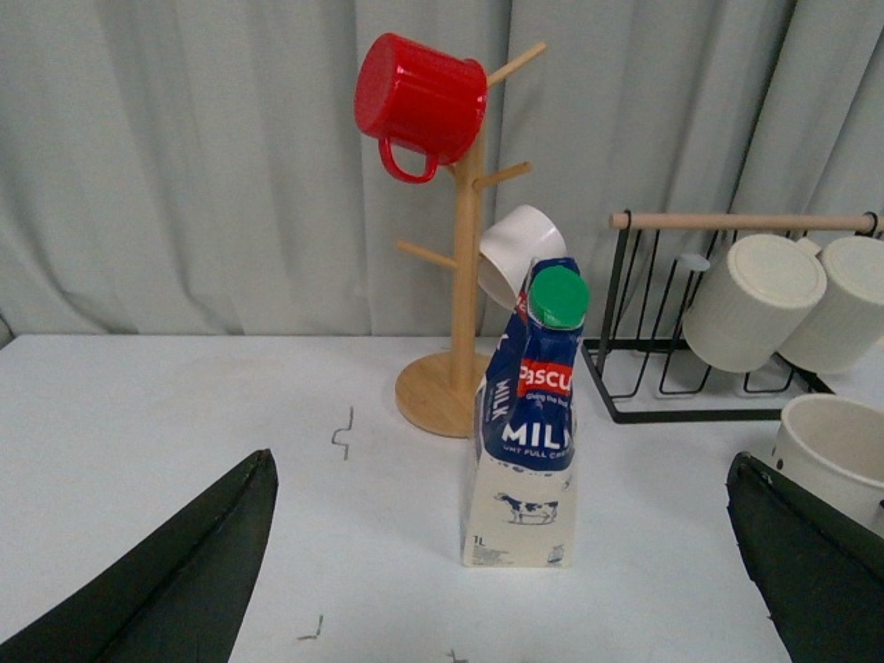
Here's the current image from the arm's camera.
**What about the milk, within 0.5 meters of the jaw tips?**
Yes.

